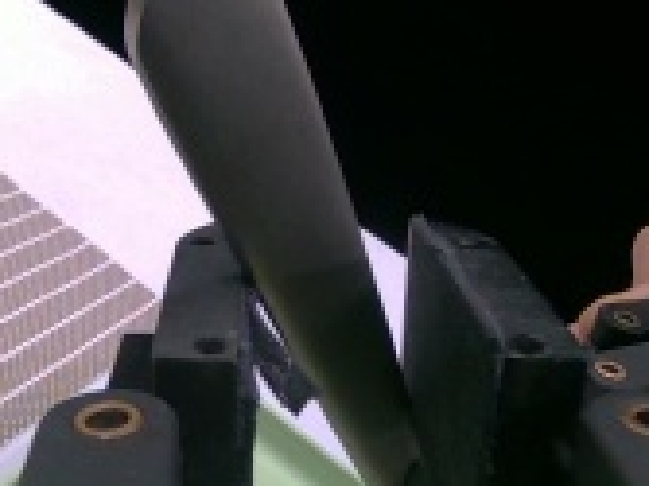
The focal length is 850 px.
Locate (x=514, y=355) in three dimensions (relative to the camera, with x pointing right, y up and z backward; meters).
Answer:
(0.017, -0.010, -0.078)

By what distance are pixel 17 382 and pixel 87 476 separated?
220 millimetres

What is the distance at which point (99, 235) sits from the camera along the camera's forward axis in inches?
14.13

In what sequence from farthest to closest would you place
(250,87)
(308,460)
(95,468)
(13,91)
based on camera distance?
(13,91) → (308,460) → (250,87) → (95,468)

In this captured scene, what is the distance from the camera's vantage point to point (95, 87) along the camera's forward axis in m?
0.475

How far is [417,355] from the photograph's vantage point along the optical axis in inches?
4.20

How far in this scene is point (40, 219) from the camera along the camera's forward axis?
0.345 m

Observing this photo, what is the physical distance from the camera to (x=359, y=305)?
0.312ft

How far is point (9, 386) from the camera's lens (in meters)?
0.263

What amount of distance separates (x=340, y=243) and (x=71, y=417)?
36mm

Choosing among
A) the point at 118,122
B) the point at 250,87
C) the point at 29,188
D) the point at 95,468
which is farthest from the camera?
the point at 118,122

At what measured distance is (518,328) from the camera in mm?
82

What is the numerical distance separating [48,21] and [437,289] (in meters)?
0.479

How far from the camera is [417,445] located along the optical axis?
0.116 meters

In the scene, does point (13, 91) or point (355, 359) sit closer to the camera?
point (355, 359)

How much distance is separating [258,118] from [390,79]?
1.016 metres

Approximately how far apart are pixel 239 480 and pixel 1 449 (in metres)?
0.186

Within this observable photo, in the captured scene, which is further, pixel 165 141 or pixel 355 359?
pixel 165 141

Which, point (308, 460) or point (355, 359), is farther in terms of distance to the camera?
point (308, 460)

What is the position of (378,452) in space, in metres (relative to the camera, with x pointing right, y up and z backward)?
(0.007, -0.029, -0.116)

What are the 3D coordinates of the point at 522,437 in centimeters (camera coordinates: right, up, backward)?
(1.9, -1.8, -8.1)

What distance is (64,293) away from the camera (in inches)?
12.40
